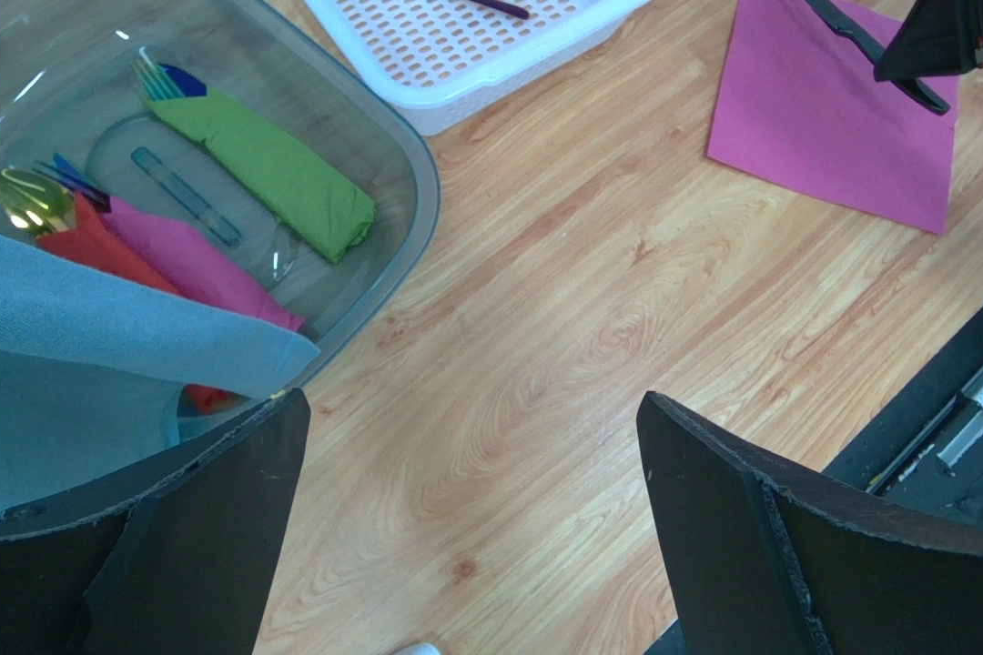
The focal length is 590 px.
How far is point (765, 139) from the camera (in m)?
0.481
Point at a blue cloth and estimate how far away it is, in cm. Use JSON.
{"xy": [44, 353], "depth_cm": 15.7}
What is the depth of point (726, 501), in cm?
9.7
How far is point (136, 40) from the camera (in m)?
0.469
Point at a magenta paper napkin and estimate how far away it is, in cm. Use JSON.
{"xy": [820, 128], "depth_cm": 48.7}
